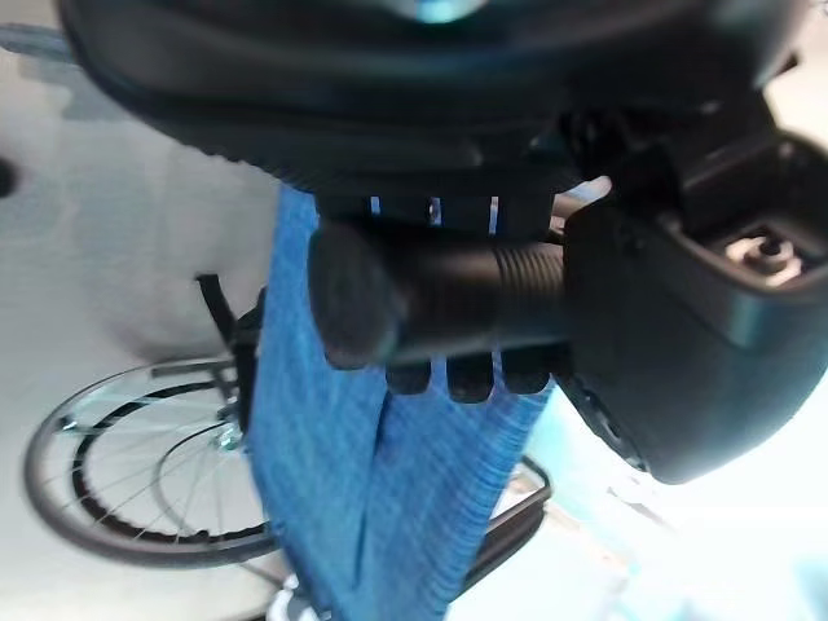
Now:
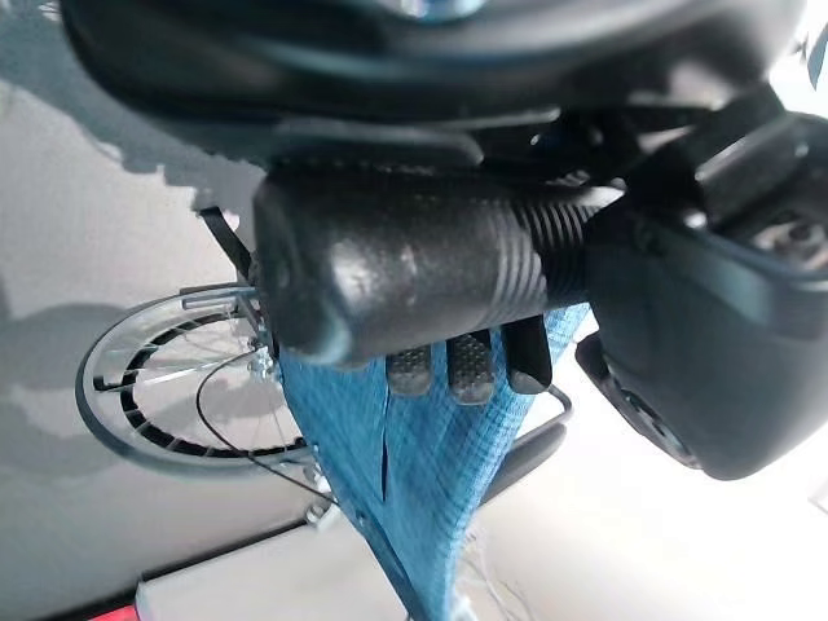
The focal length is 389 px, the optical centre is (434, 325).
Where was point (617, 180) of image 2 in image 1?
on the gripper
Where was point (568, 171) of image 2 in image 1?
on the gripper
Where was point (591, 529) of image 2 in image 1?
out of view
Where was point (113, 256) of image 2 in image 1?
[91, 320]
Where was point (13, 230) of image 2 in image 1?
out of view
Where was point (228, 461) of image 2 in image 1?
[187, 544]
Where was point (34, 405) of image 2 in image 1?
out of view
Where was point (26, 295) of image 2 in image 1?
out of view
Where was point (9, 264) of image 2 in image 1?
out of view
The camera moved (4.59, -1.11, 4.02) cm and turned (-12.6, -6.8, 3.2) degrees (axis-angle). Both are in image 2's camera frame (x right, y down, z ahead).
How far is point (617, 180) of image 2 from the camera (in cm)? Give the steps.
Same point in image 1: it moves with the camera, so can't triangulate
Estimated depth ≈ 6.8 cm
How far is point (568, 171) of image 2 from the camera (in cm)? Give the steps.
Same point in image 1: it moves with the camera, so can't triangulate
Estimated depth ≈ 7.2 cm
